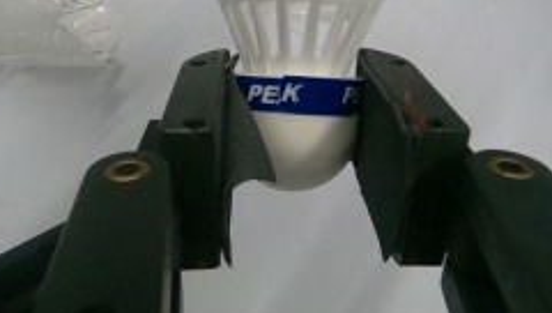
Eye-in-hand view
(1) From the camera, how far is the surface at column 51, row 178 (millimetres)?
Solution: About 172 mm.
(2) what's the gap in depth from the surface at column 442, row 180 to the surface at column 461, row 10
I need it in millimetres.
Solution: About 145 mm.
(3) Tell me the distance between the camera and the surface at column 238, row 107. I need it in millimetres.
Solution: About 86 mm.
